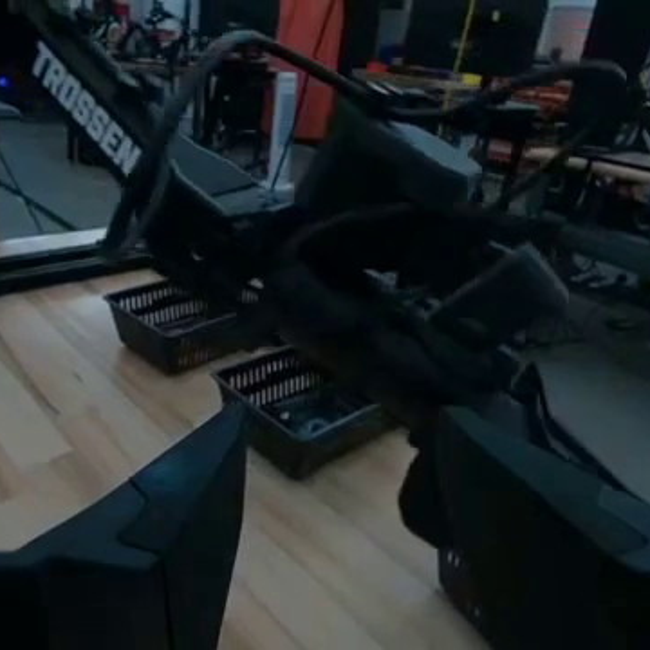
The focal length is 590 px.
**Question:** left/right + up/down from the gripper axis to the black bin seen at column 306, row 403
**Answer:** 0.01 m right, then 0.20 m down.

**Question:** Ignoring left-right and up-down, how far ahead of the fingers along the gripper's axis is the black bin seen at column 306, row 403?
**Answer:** Roughly 0.39 m.

